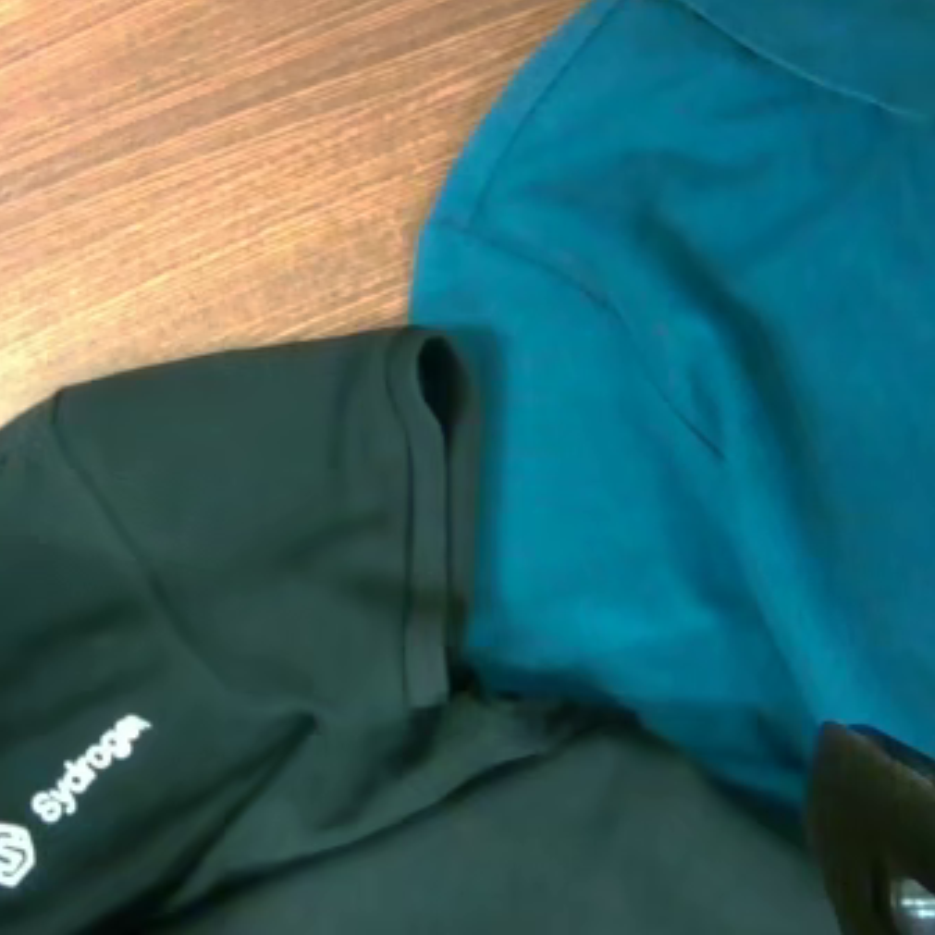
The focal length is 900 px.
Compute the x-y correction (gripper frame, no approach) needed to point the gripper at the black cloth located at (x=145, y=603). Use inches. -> left: 3.9 in; down: 5.4 in
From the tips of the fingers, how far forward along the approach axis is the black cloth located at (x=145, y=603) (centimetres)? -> 22.1 cm
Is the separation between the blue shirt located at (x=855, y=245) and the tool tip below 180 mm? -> no
